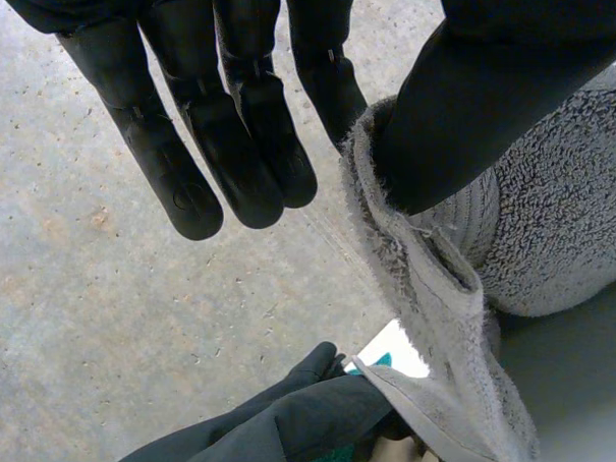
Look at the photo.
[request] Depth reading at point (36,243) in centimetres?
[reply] 54.7 cm
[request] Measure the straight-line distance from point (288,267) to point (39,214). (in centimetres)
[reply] 36.2 cm
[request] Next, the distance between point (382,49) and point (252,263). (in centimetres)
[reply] 43.6 cm
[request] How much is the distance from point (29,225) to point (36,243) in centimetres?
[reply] 2.8 cm
